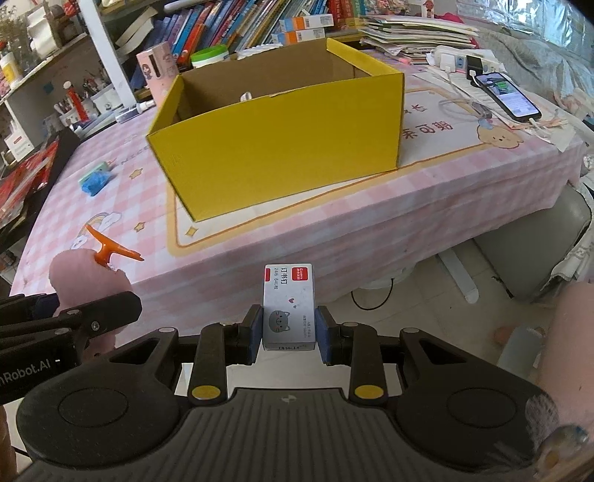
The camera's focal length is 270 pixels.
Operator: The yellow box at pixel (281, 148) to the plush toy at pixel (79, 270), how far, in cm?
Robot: 19.9 centimeters
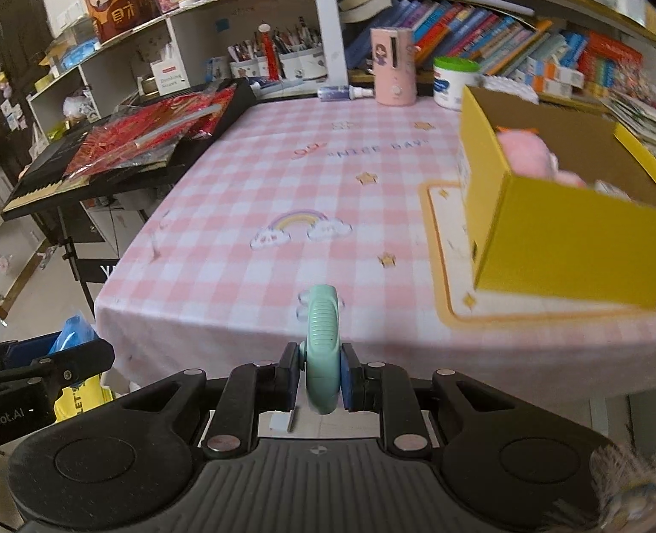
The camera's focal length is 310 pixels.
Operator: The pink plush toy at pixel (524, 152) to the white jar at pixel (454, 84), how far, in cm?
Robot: 38.8 centimeters
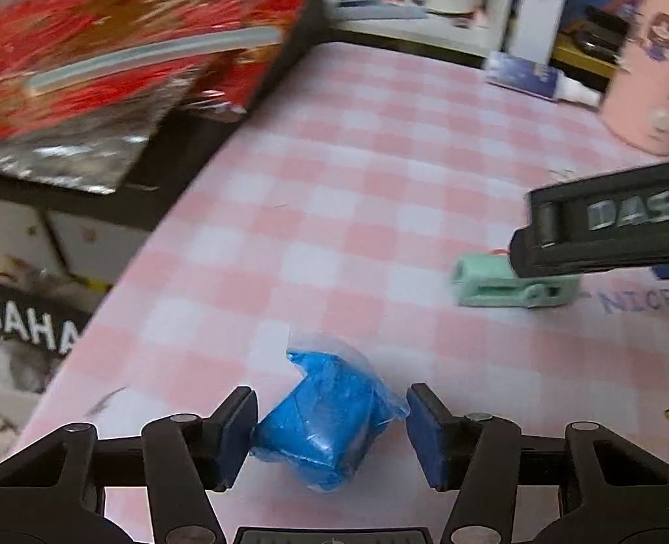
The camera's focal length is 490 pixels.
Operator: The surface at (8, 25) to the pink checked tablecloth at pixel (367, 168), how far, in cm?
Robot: 38.3 centimeters
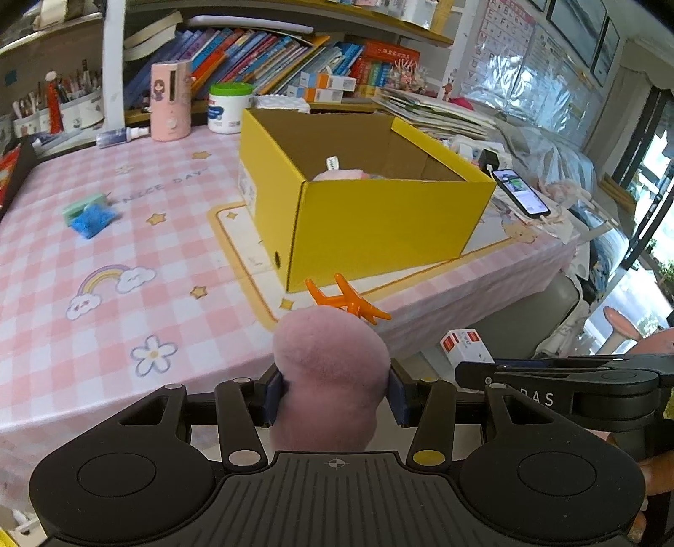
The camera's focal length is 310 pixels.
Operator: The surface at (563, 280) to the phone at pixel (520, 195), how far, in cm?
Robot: 36.2 centimeters
